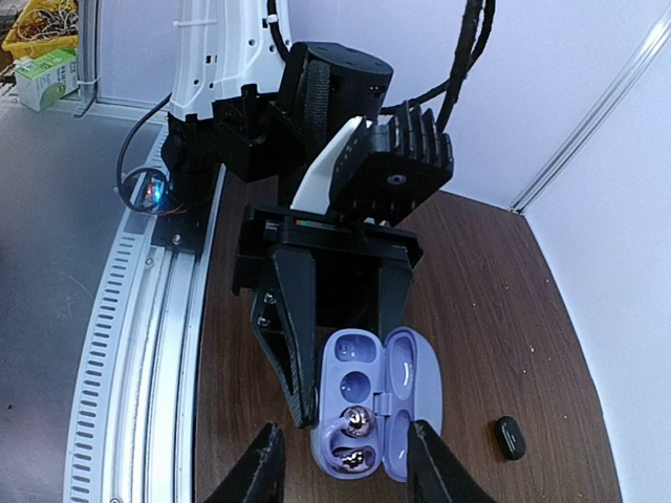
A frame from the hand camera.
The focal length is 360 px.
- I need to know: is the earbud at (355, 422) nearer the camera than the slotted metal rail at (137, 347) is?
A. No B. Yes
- B
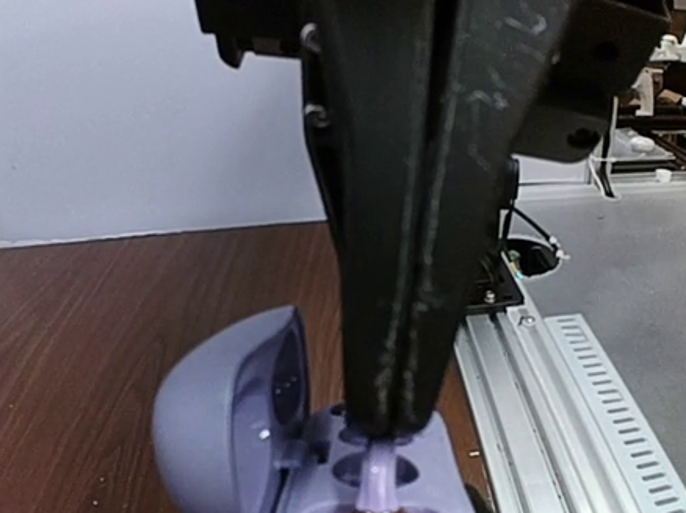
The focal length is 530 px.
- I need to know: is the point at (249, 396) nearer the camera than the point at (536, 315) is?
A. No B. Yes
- B
